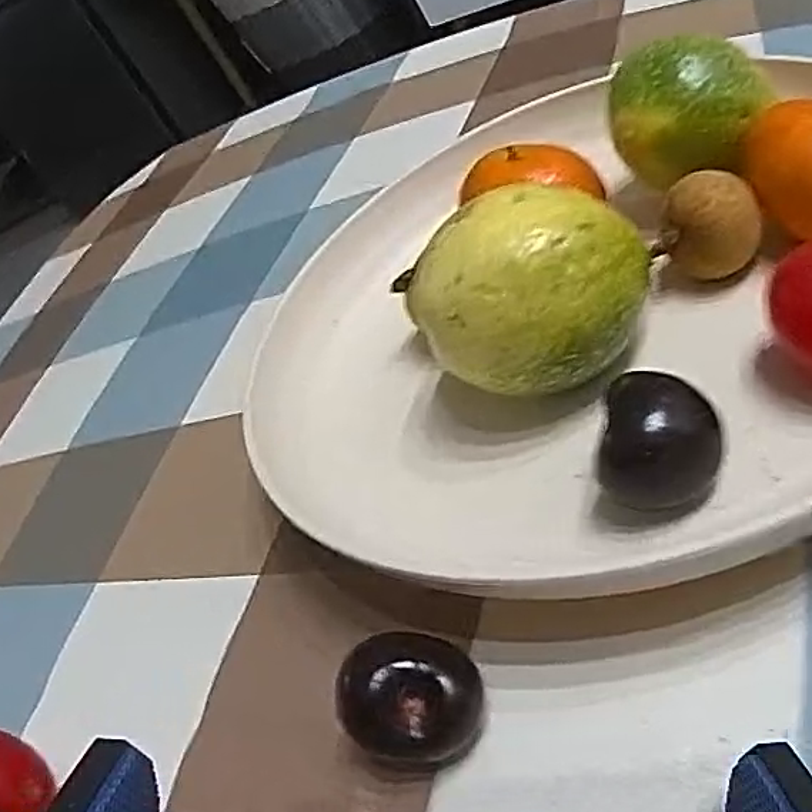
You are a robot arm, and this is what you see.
(1) Would pushing the small brown fruit located at (712, 227) away from the dark plum located at (411, 698) send it rightward in this image?
Solution: yes
(2) If this photo were rotated 90 degrees clockwise, would the small brown fruit located at (712, 227) end up above or below the dark plum located at (411, 698)?
Solution: below
(3) In image coordinates where y increases downward, which object has the bigger y value: the dark plum located at (411, 698) or the small brown fruit located at (712, 227)?
Solution: the dark plum
